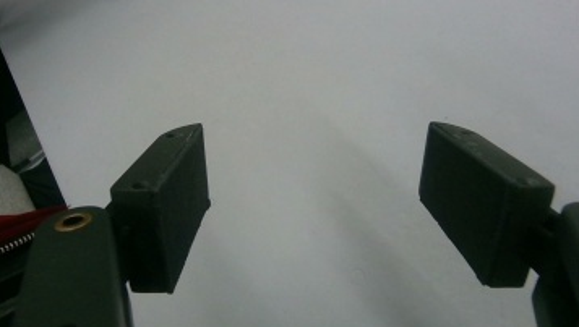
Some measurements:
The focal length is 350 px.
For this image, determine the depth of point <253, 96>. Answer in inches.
8.7 inches
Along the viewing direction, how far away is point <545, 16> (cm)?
19.0 centimetres
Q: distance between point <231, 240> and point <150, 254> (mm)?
104 millimetres
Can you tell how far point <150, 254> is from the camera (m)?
0.075 metres
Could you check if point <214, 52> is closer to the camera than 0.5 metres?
Yes
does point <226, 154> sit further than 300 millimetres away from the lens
No
